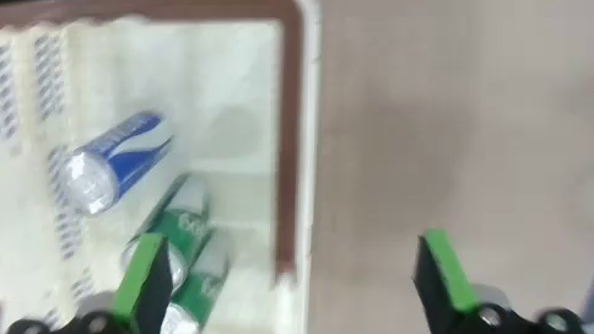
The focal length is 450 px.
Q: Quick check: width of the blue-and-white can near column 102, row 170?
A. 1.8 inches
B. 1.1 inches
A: A. 1.8 inches
